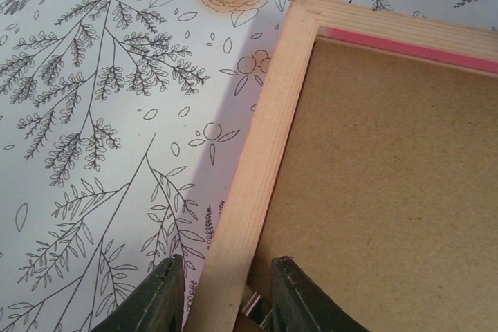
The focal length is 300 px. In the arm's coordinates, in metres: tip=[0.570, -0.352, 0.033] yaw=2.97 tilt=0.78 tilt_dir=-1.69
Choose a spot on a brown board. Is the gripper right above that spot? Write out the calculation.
Brown board: at (389, 218)
Going straight down, the gripper lands at: (226, 273)
Error right in the picture ~ 0.056 m
Error up in the picture ~ 0.018 m
Picture right, in the arm's axes = (cos(yaw), sin(yaw)) = (cos(2.97), sin(2.97)) = (-0.985, 0.171)
Picture up, in the arm's axes = (-sin(yaw), cos(yaw)) = (-0.171, -0.985)
Move = error right * picture right + error up * picture up = 0.056 * (-0.985, 0.171) + 0.018 * (-0.171, -0.985) = (-0.058, -0.008) m
Goal = tip + move = (0.570, -0.352) + (-0.058, -0.008) = (0.512, -0.360) m
Length of the move = sqrt((-0.058)**2 + (-0.008)**2) = 0.059 m
Lined up (within 0.02 m)? 0.059 >= 0.02, so no
